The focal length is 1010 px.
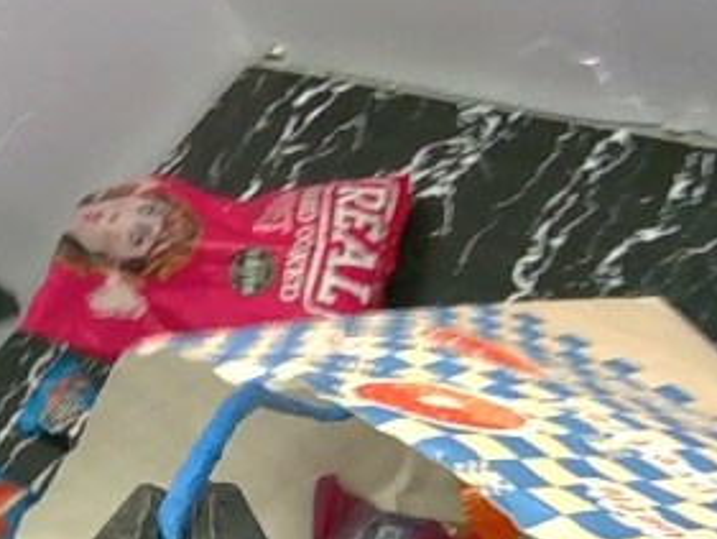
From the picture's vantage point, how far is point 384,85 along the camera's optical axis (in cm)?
85.4

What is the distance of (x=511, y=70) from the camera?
77.8cm

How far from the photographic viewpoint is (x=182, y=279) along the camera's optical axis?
660 mm

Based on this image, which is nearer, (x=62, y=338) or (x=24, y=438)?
(x=62, y=338)

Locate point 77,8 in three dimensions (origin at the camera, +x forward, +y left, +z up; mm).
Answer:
(829, 231, 213)

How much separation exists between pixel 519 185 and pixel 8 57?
16.11 inches

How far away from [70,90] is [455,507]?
523 millimetres

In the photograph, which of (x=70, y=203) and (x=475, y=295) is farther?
(x=70, y=203)

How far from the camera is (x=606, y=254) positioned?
25.74 inches

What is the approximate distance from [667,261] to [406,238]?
178 mm

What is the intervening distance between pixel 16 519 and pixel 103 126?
387mm

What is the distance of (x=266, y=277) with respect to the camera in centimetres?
64.6

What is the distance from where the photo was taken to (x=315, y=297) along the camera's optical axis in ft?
2.08

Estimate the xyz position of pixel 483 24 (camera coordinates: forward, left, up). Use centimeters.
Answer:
(76.7, -8.8, 17.5)

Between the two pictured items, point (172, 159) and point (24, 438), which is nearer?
point (24, 438)

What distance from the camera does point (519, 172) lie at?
0.73 metres

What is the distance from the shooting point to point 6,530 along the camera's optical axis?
608 millimetres
